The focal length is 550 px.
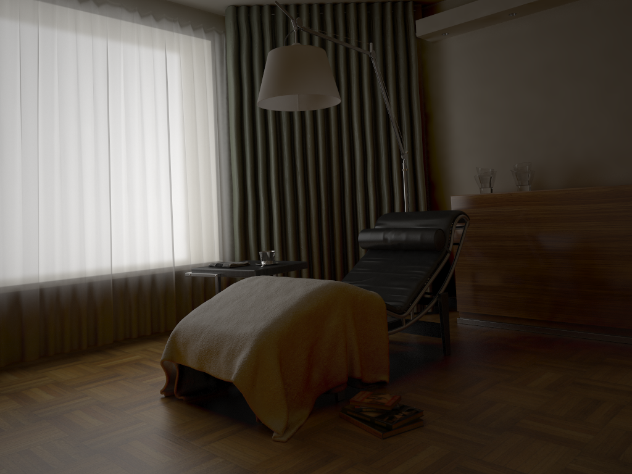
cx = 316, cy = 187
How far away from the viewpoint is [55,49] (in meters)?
3.42

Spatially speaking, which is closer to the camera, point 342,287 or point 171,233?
point 342,287

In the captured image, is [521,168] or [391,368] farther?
[521,168]

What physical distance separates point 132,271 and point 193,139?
1.07 m

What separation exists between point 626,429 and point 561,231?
1553 mm

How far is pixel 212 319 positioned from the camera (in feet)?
7.81

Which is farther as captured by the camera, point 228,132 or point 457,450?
point 228,132

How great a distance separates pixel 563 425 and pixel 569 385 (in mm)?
485

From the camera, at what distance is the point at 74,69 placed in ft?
11.5

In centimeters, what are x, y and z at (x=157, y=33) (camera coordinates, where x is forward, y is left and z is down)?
(398, 116, -113)

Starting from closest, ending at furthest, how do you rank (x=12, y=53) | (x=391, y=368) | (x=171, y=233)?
1. (x=391, y=368)
2. (x=12, y=53)
3. (x=171, y=233)

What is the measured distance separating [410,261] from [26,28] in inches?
106

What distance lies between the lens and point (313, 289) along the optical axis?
237 centimetres

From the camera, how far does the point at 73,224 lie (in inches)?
135

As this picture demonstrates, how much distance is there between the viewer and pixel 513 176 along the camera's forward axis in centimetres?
365

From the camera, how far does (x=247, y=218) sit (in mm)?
4311

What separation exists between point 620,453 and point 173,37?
11.9ft

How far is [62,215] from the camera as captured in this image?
11.0 feet

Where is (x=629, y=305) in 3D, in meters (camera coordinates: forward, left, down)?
(3.07, -1.77, 0.66)

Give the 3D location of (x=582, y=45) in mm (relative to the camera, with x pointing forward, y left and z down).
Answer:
(3660, -1788, -953)

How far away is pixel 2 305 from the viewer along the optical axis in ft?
10.1

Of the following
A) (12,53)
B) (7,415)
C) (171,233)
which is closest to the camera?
(7,415)

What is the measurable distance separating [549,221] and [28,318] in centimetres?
318
